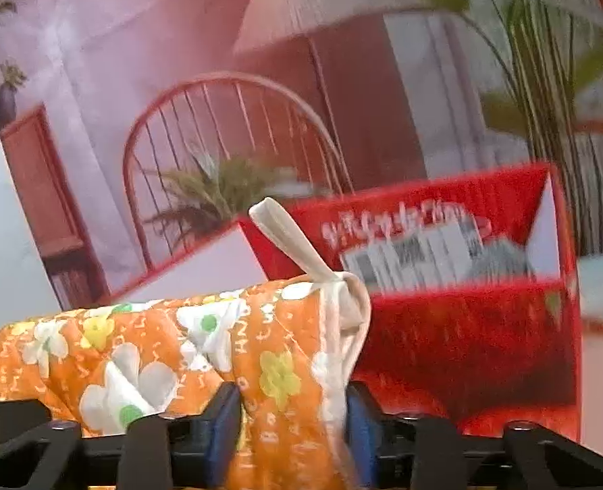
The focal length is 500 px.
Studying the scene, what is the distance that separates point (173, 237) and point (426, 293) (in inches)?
28.06

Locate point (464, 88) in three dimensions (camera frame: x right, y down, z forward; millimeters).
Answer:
(205, -199, 593)

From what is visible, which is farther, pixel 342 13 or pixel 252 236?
pixel 342 13

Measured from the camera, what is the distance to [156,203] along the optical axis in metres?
0.842

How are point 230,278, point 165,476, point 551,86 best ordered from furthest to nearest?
1. point 551,86
2. point 230,278
3. point 165,476

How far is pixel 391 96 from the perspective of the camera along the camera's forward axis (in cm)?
63.3

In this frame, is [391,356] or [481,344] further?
[391,356]

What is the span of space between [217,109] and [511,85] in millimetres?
421

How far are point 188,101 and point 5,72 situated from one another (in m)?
0.484

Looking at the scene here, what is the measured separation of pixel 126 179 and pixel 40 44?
33.5cm

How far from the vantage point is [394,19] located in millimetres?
595

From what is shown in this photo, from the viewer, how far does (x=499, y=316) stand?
18.0 cm

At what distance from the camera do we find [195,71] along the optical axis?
727 mm

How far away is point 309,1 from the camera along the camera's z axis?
2.055ft

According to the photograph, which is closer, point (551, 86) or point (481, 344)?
point (481, 344)

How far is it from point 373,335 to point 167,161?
0.669 meters

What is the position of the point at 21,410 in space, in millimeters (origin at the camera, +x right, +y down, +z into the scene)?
(-116, 67, 178)

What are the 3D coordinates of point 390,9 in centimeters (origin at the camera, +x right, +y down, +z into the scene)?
(11.4, -30.3, 59.2)

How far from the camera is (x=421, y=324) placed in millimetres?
197

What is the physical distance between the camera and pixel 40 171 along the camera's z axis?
36.45 inches

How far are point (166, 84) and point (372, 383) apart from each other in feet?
2.200

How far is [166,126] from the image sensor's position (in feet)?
2.561

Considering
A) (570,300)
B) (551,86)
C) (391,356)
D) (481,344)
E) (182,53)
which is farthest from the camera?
(182,53)
